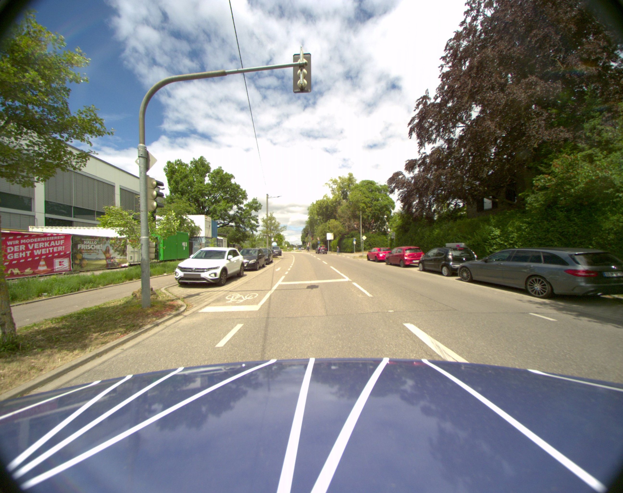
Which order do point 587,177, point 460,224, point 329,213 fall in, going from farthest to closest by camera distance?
1. point 329,213
2. point 460,224
3. point 587,177

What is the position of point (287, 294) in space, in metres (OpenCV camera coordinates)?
(-0.89, 1.64, 7.83)

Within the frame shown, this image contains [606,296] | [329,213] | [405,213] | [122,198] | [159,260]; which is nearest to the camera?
[606,296]

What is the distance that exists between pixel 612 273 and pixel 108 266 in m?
21.7

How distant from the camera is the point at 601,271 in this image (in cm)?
544

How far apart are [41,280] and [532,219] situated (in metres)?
24.0

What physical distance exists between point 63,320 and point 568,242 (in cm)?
1700

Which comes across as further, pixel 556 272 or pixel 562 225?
pixel 562 225

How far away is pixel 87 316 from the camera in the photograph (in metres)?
5.24

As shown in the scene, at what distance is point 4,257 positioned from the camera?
898cm

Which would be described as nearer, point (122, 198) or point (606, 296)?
point (606, 296)

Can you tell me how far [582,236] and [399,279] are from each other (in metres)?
7.00

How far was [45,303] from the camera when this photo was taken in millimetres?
6065

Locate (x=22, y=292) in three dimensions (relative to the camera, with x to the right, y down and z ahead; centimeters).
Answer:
(-809, 122, 610)

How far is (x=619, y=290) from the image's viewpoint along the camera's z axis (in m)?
5.42

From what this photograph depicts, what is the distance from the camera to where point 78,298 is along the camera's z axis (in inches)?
271

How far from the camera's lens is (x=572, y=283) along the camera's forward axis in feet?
18.1

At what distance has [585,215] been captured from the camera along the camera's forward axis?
28.6ft

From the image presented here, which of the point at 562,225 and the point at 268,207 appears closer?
the point at 562,225

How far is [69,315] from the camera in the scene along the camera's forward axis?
5359mm

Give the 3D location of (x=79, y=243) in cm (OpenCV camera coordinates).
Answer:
(-1270, -31, 1190)

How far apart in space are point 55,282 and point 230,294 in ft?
18.4

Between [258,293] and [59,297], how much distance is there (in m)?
5.76
